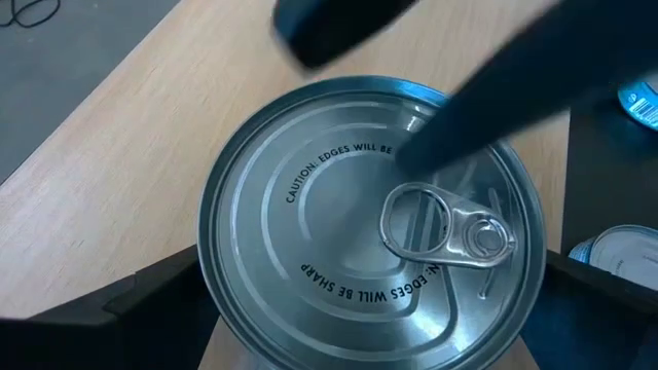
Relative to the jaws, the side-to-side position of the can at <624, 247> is 0.193m to the right.
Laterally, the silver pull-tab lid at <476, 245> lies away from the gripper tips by 0.023m to the right.
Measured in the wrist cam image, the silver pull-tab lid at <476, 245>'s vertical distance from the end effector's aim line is 0.017m up.
